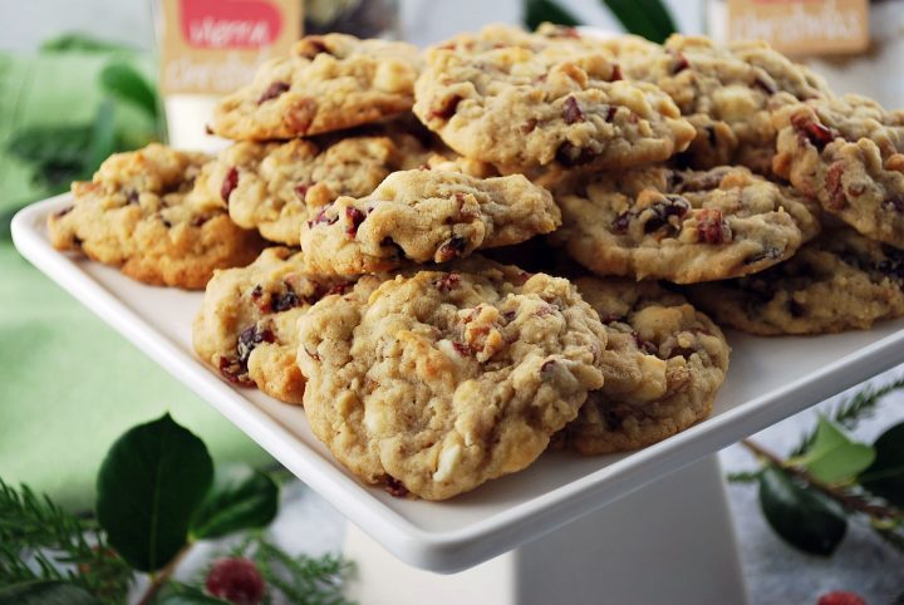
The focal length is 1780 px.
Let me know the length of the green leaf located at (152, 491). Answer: About 4.3 centimeters
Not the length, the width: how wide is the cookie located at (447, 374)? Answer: About 7.0 centimeters
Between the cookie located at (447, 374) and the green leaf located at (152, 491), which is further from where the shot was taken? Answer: The green leaf
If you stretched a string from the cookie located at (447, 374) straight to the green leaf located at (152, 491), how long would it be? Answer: About 13.7 centimeters
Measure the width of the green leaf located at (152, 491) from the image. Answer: About 3.0 centimeters
